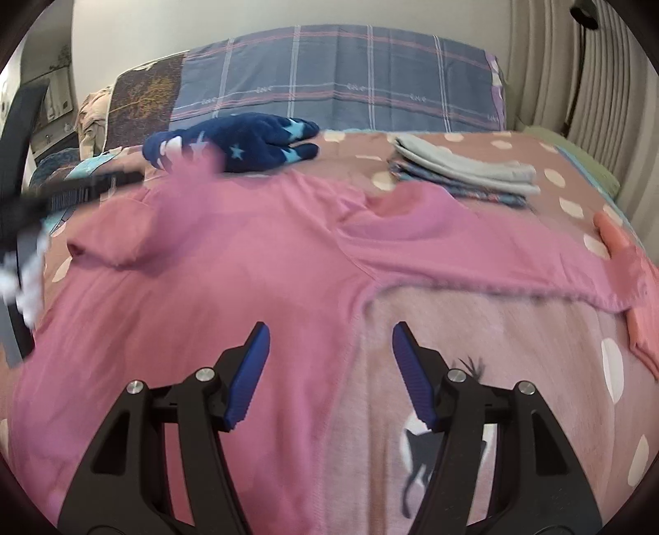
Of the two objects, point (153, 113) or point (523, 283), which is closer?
point (523, 283)

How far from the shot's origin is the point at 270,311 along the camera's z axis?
0.19 metres

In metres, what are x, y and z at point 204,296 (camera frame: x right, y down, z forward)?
(-0.108, 0.031, 0.199)

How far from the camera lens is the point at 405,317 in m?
0.19

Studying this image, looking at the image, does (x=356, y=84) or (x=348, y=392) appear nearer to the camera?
(x=348, y=392)

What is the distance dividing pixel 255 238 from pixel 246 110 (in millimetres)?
827

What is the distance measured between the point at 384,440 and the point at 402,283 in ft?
0.42

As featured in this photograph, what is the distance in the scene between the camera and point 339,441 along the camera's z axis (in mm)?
125

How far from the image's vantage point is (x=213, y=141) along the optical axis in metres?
0.34

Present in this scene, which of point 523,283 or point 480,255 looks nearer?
point 523,283

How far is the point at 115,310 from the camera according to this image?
0.18m

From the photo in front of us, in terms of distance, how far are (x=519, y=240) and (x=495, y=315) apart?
11.1 centimetres

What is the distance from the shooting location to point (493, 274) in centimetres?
19.9

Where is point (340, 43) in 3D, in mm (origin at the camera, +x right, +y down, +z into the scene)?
(43, -891, 748)

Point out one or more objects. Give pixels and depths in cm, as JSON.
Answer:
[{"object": "bed", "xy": [515, 329], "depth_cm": 16.4}, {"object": "pink garment", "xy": [231, 288], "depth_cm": 20.7}]

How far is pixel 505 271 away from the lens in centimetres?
19.9

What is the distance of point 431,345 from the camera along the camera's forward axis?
169 millimetres

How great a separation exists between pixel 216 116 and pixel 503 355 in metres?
1.09
